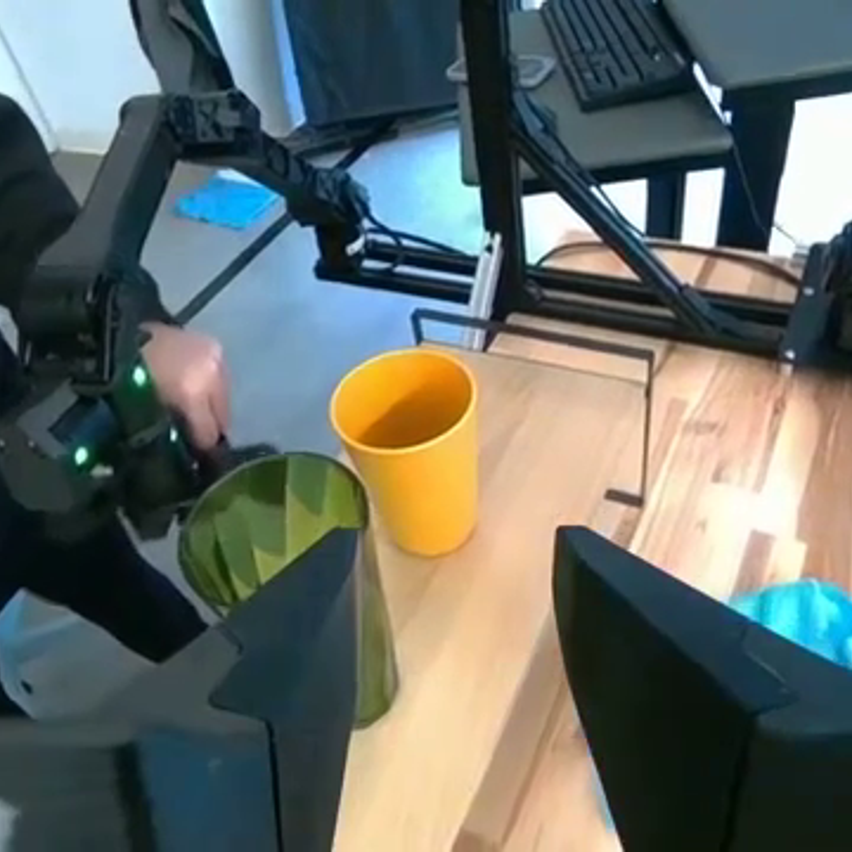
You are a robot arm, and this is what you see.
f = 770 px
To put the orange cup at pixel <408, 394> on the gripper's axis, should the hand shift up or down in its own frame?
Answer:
It's down in the gripper's frame.
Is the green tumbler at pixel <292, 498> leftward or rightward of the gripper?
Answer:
I'd say left.
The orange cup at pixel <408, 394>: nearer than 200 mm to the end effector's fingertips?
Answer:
No.
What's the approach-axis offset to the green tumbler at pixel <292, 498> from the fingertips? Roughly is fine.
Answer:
25 cm ahead.
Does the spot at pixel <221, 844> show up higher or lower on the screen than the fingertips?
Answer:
In the image, the spot at pixel <221, 844> appears lower than the fingertips.
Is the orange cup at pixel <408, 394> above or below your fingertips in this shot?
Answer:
The orange cup at pixel <408, 394> appears above the fingertips in the shot.
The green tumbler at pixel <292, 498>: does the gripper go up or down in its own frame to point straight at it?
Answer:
You'd move down.
